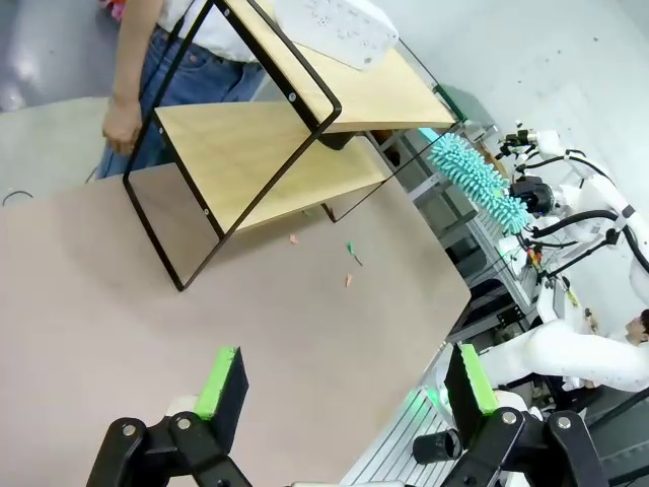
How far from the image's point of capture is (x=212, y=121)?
47.4 cm

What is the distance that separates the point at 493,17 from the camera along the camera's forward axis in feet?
8.686

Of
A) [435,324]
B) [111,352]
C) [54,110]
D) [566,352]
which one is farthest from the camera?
[54,110]

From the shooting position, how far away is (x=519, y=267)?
188.1 cm

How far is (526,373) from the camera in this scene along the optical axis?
811 mm

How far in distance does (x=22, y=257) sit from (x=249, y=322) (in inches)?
13.90

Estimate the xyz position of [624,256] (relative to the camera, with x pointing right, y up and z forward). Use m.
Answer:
(2.816, -0.066, 2.659)

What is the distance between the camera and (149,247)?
50.4cm

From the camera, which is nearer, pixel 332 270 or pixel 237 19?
pixel 237 19

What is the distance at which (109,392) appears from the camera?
1.224 feet

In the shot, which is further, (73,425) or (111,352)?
(111,352)

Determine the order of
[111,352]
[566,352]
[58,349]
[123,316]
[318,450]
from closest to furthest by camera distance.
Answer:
[58,349] < [111,352] < [123,316] < [318,450] < [566,352]

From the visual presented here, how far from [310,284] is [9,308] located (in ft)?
1.643

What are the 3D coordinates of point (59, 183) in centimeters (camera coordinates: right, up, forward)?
(-112.1, 27.8, 125.1)

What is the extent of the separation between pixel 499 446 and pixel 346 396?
560 mm

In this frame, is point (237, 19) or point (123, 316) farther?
point (123, 316)

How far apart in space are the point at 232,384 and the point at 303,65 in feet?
0.851

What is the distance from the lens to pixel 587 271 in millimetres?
2926

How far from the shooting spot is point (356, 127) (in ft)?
1.127

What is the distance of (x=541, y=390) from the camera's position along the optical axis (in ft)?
9.020

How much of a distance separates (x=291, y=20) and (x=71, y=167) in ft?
4.830

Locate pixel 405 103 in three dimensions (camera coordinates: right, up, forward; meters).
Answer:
(0.105, 0.191, 0.453)

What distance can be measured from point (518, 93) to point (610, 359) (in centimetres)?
295.8
